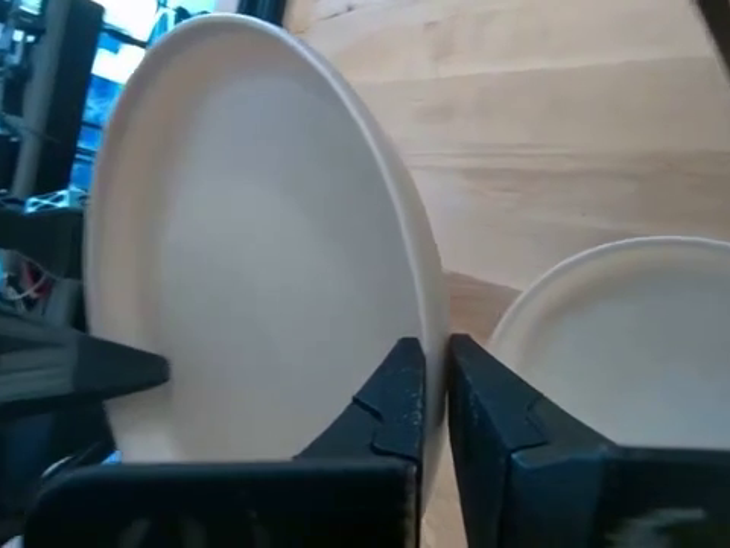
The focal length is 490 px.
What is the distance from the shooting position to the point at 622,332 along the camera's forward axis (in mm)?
248

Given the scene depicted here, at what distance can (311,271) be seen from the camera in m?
0.15

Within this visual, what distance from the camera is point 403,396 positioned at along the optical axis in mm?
75

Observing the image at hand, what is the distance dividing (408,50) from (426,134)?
77 mm

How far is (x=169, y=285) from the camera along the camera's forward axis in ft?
0.69

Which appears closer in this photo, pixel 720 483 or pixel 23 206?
pixel 720 483

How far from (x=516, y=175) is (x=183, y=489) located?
0.30m

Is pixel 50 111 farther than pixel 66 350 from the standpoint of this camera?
Yes

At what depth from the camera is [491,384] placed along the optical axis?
79mm

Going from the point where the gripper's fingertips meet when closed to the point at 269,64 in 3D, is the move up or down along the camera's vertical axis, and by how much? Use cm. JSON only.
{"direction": "up", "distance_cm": 8.2}

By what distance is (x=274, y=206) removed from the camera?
162 millimetres

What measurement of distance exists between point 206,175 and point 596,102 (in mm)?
218

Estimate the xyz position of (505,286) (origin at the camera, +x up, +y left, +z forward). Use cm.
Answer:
(-0.8, -8.7, 30.2)

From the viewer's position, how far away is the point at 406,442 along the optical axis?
0.06m

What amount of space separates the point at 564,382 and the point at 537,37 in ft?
0.70

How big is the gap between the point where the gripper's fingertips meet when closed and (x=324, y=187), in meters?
0.06

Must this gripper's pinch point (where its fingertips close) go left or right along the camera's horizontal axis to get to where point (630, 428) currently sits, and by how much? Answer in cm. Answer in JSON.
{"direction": "right", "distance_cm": 11.9}

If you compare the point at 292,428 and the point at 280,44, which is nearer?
the point at 280,44

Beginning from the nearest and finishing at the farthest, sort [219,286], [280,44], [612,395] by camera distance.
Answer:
1. [280,44]
2. [219,286]
3. [612,395]

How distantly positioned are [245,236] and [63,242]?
13.70 inches

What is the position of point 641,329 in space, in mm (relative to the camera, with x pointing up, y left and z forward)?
(-28, -139, 242)

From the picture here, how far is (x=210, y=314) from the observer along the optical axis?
19.4cm

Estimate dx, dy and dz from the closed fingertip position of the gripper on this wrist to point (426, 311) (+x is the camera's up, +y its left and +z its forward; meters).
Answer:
(0.012, 0.003, -0.013)

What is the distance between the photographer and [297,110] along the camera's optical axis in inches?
5.73

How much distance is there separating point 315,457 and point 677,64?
281 mm

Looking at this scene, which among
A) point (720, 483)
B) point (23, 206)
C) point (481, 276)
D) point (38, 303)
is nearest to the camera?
point (720, 483)

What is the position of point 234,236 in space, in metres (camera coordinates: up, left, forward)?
(0.013, 0.047, 0.179)
